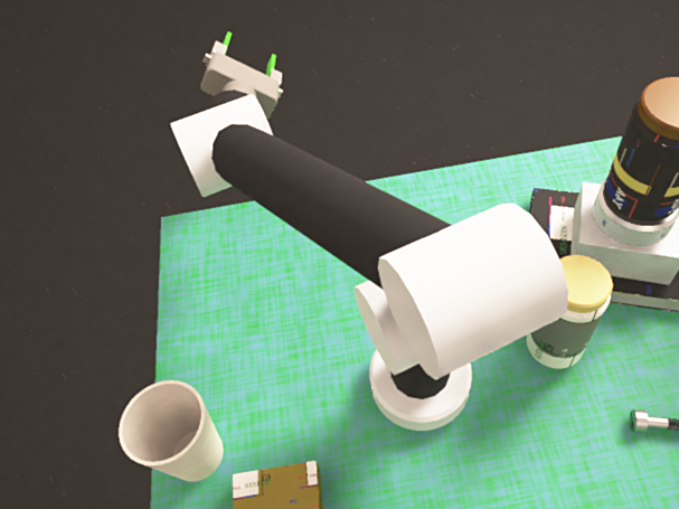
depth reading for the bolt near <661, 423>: 59.8 centimetres
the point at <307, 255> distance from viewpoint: 77.9 centimetres
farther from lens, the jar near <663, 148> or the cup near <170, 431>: the cup
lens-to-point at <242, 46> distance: 230.2 centimetres
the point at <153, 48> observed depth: 234.8 centimetres
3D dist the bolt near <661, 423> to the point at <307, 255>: 44.0 centimetres
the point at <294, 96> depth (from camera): 211.5 centimetres
